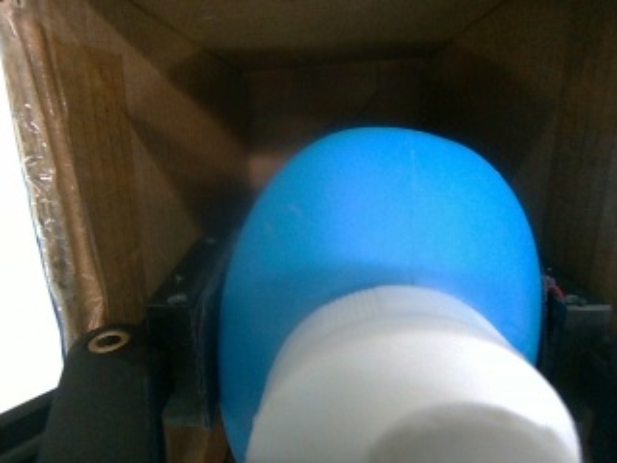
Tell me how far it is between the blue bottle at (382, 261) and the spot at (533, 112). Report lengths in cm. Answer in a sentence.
Between the blue bottle at (382, 261) and the spot at (533, 112), the distance is 6.2 cm.
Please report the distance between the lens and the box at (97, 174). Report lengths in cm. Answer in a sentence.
The distance from the camera to the box at (97, 174) is 7.6 cm.
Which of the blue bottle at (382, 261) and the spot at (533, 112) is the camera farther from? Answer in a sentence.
In this photo, of the blue bottle at (382, 261) and the spot at (533, 112), the more distant one is the spot at (533, 112).
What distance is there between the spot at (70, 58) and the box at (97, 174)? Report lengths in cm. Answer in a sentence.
In the real scene, the spot at (70, 58) and the box at (97, 174) are separated by 2.0 cm, point to point.
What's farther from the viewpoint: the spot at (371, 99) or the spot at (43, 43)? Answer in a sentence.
Depth comparison of the spot at (371, 99) and the spot at (43, 43): the farther is the spot at (371, 99).
